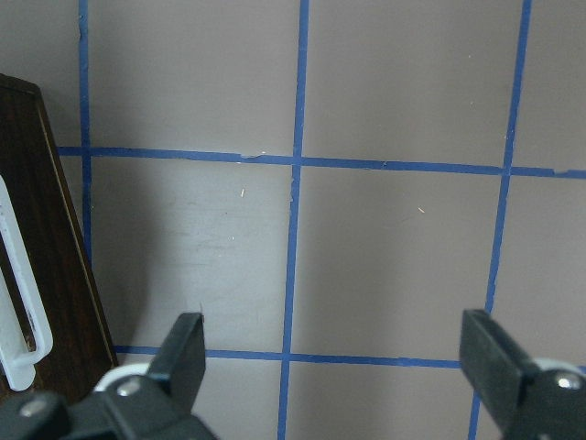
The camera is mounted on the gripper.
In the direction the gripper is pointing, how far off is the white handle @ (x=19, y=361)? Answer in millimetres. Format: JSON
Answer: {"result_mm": 158}
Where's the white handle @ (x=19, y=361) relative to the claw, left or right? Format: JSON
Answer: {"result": "left"}
